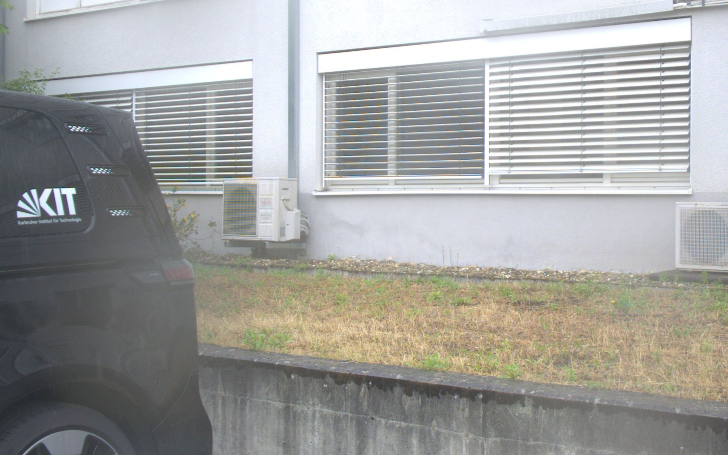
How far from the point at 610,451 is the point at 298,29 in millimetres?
9585

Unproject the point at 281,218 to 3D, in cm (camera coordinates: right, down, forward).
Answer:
(-82, -9, 1363)

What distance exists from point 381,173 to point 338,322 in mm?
4846

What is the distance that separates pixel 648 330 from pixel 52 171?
4.34 m

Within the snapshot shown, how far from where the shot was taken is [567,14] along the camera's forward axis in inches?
467

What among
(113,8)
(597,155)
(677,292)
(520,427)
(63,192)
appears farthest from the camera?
(113,8)

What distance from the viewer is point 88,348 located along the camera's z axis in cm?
486

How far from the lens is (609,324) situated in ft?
27.3

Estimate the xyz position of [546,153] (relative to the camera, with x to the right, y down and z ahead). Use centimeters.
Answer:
(167, -67, 1248)

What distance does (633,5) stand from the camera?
11.4 meters

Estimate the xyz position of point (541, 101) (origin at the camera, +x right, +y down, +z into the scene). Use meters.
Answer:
(1.57, -1.11, 12.10)

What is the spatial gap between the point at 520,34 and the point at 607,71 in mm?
955

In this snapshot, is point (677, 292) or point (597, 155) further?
point (597, 155)

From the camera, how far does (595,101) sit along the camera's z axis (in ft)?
38.5

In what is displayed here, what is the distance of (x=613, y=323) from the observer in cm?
848

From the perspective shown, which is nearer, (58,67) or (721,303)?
(721,303)

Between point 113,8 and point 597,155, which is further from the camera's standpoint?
point 113,8

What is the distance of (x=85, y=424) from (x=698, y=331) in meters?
4.36

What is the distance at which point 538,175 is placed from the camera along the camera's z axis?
12154 millimetres

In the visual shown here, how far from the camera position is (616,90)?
11.6 m

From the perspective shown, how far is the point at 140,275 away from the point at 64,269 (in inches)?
17.1

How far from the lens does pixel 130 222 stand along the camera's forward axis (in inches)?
193

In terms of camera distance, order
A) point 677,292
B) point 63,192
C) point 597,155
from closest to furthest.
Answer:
1. point 63,192
2. point 677,292
3. point 597,155
